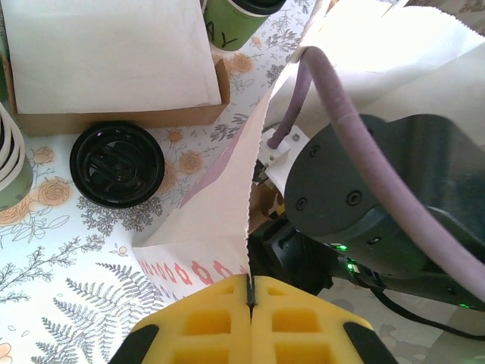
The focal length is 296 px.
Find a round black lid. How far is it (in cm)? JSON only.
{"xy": [116, 164], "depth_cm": 31.1}
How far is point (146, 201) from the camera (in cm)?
33.5
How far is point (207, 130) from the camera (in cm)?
38.5
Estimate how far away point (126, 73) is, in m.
0.31
